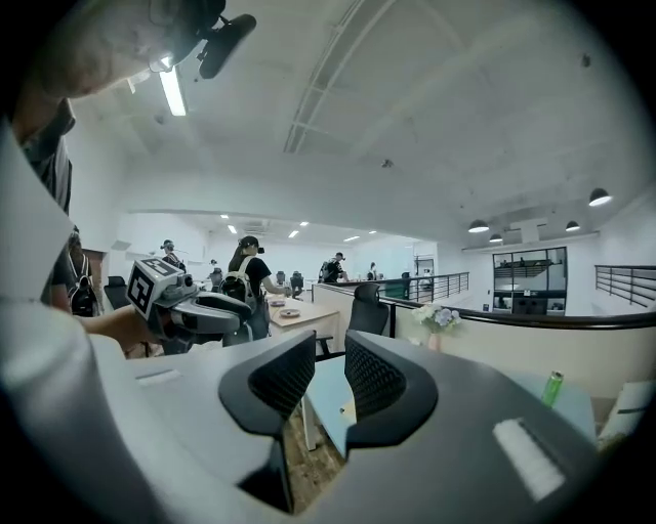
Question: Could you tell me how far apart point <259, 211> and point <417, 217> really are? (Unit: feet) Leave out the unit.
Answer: 12.2

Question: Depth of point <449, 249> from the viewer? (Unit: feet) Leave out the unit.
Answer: 16.3

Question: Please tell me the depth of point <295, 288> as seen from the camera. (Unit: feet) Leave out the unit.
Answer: 17.7

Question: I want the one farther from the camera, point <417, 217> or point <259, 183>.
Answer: point <417, 217>

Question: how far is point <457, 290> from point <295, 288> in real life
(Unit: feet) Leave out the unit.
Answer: 20.4

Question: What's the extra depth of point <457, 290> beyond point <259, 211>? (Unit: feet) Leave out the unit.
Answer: 8.5

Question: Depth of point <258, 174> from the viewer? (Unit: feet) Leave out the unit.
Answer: 7.6

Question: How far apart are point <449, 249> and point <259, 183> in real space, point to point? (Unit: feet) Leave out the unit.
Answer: 20.7

